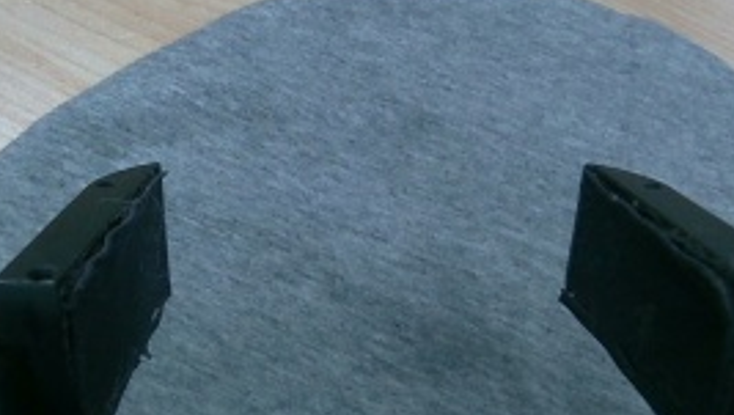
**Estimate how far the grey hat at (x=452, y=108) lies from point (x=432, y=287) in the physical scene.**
Roughly 4.5 cm in a straight line.

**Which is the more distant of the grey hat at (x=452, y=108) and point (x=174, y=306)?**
The grey hat at (x=452, y=108) is deeper.

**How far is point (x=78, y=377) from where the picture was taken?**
6.3 cm, roughly.

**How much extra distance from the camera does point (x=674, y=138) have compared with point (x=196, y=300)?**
Point (x=674, y=138) is 3.1 cm farther back.

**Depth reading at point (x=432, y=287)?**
Depth: 13.0 cm.

